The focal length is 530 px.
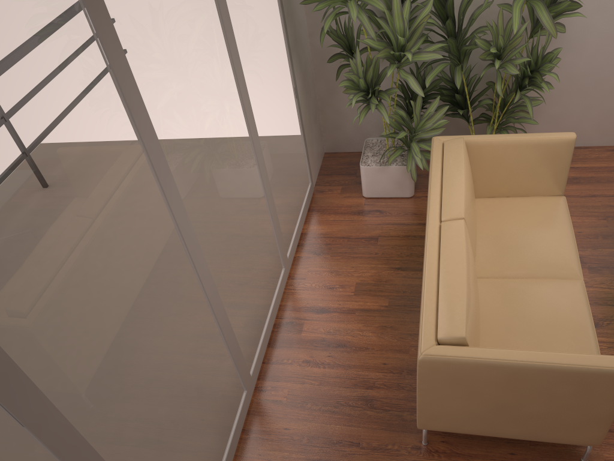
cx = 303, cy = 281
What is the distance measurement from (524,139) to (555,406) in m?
1.74

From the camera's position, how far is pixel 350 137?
4817 millimetres

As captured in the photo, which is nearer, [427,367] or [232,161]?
[427,367]

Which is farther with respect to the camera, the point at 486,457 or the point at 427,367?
the point at 486,457

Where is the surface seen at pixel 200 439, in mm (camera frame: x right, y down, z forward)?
(-489, 748, 2522)

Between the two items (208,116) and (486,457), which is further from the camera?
(486,457)

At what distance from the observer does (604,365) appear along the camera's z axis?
83.5 inches

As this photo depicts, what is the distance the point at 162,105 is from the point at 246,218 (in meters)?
1.02

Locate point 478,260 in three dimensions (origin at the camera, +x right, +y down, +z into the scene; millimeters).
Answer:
(1053, -130, 3173)

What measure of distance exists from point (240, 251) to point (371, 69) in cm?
159

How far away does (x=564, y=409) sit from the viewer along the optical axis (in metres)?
2.34

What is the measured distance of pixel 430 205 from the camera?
2.97m

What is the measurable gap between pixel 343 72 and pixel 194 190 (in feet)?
8.39

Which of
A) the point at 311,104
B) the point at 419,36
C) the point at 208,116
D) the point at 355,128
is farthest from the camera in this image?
the point at 355,128

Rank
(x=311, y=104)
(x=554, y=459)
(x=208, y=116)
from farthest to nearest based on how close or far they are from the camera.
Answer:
1. (x=311, y=104)
2. (x=554, y=459)
3. (x=208, y=116)

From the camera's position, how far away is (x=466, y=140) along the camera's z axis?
11.1 ft

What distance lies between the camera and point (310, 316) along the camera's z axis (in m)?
3.60

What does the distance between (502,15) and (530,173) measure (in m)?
0.96

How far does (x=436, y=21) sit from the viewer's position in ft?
11.4

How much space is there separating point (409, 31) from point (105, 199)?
2444 mm

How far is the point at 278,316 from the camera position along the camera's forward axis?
3.64 m

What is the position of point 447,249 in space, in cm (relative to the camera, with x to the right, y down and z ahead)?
(73, -16, 267)

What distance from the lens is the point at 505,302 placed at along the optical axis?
9.51 ft
